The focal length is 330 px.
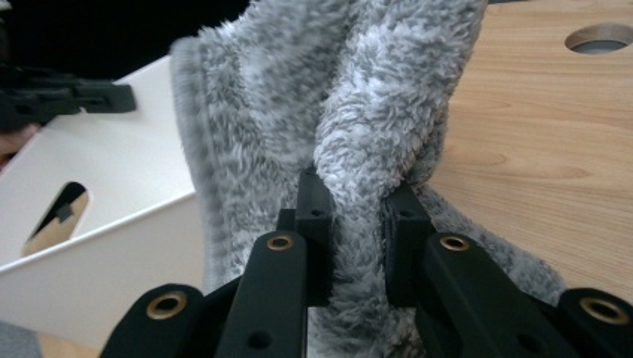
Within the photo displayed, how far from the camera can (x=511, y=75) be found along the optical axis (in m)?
0.309

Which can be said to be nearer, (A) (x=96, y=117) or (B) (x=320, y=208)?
(B) (x=320, y=208)

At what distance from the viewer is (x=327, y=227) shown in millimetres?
78

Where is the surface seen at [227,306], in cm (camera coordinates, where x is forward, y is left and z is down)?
(6.7, 1.8, 2.7)

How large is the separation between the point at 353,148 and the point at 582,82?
0.954ft

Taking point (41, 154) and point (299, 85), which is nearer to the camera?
point (299, 85)

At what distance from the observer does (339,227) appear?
0.285 feet

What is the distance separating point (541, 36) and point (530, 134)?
14.7 centimetres

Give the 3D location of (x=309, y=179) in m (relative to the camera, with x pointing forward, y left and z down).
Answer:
(0.094, 0.002, 0.000)

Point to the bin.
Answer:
(112, 217)

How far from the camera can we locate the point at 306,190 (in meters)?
0.089

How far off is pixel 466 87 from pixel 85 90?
0.342 meters

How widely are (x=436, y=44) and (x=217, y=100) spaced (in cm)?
6.5

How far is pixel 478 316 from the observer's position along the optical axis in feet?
0.166

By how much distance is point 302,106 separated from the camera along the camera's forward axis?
0.318 ft

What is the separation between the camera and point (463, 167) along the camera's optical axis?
0.260m

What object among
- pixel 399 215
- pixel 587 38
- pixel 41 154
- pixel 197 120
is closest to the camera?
pixel 399 215

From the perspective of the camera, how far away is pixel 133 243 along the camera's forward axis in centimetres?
16.5
